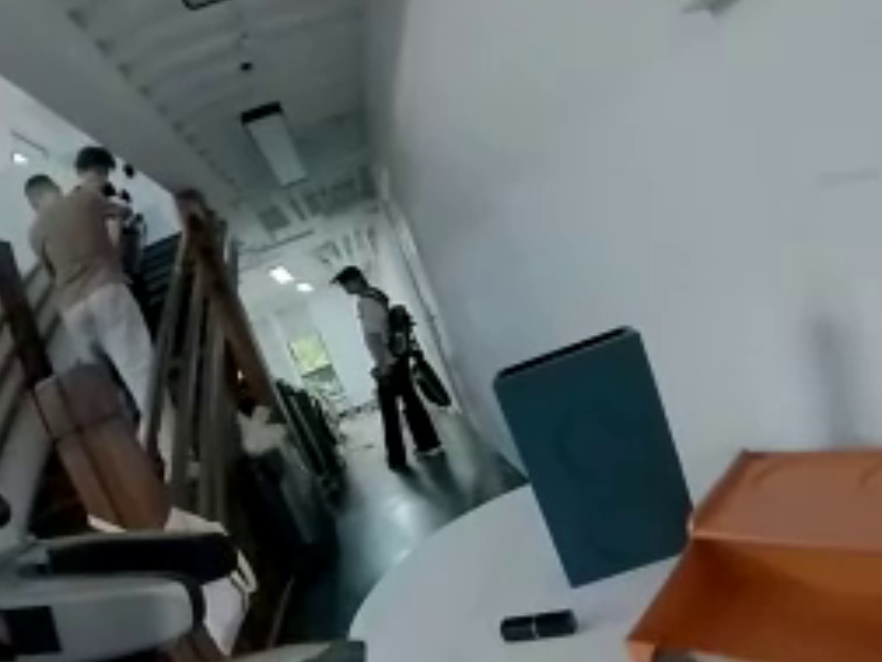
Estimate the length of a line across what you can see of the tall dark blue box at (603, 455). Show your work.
Real size ≈ 14.5 cm
Opposite edges: (530, 480), (669, 434)
Apparent size = √((669 − 530)² + (480 − 434)²) = 146 px
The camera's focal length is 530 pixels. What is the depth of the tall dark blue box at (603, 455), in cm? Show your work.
Distance = focal length × real size ÷ apparent size = 530 × 14.5 ÷ 146 = 52.6 cm
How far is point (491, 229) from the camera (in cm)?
162.2
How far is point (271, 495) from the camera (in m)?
2.53
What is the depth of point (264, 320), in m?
3.66
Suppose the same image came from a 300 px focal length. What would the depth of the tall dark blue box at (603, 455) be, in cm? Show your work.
Distance = focal length × real size ÷ apparent size = 300 × 14.5 ÷ 146 = 29.8 cm
